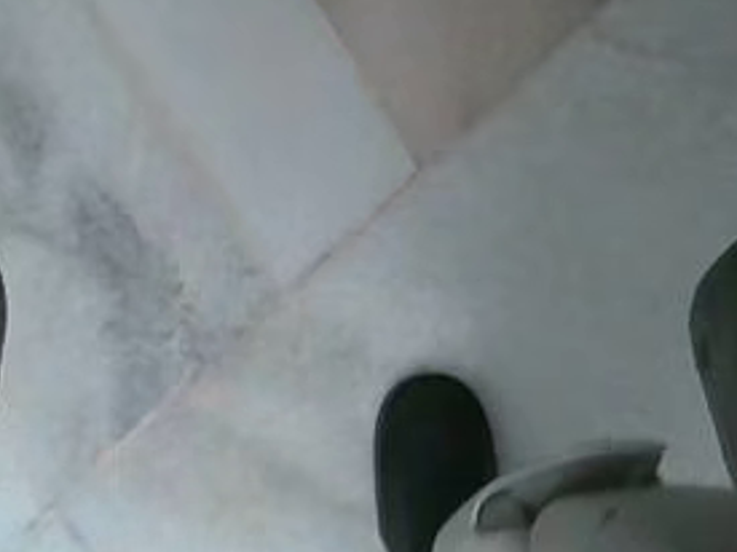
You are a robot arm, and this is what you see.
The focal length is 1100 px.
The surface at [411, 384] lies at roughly 62.4 centimetres from the camera.
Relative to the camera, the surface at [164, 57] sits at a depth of 63.4 centimetres.
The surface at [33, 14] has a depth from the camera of 63.2 centimetres.
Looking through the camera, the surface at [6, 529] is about 63.0 centimetres away.
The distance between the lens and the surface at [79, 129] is 63.2 centimetres.
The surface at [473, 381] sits 63.6 centimetres from the camera.
